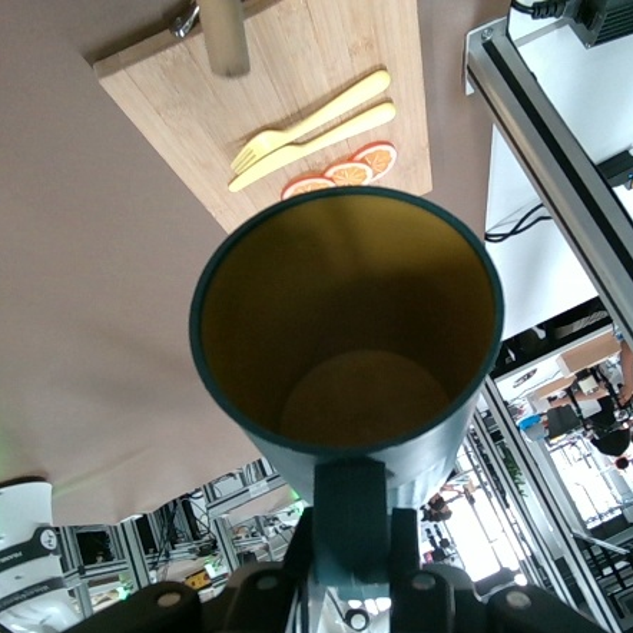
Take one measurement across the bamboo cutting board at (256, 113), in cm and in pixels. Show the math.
True size ≈ 24.7 cm
Edge pixels: (144, 135), (421, 82)
Apparent size = √((421 − 144)² + (135 − 82)²) = 282 px
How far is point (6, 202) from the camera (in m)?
0.45
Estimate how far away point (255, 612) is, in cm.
10.6
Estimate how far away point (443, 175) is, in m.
0.70
